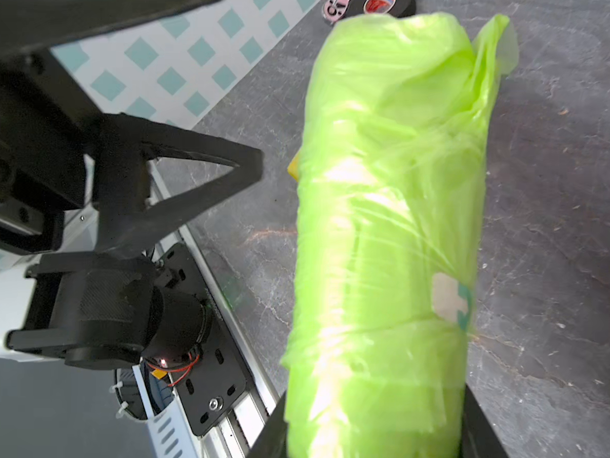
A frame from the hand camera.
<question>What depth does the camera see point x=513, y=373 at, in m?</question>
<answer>0.246</answer>
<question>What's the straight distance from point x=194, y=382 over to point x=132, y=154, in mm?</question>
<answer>263</answer>
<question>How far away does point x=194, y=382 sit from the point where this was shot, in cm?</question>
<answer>37.9</answer>
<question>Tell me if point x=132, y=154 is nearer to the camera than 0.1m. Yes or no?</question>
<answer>No.</answer>
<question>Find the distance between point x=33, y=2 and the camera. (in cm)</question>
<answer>8.0</answer>
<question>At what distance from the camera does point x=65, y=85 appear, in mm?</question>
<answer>163</answer>
